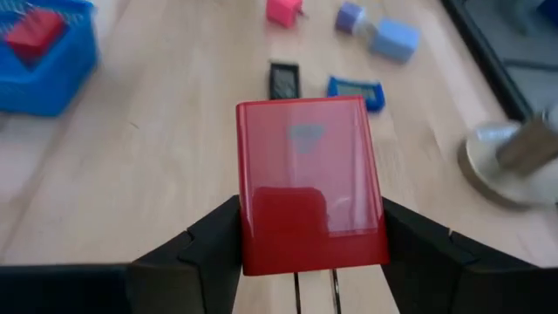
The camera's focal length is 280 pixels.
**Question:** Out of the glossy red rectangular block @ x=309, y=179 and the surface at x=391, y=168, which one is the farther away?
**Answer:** the surface at x=391, y=168

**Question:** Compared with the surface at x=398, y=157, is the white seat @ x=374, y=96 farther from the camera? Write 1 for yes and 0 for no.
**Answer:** no white seat in view

